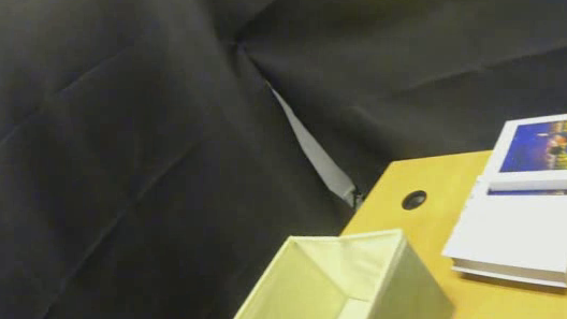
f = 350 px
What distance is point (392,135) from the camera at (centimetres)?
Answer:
about 87.0 cm
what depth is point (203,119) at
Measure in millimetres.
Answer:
about 987 mm
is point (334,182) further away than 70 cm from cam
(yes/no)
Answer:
yes
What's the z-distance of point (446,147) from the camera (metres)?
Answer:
about 0.777 m
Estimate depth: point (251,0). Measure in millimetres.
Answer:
about 908 mm
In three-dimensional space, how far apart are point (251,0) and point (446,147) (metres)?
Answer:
about 0.702 m
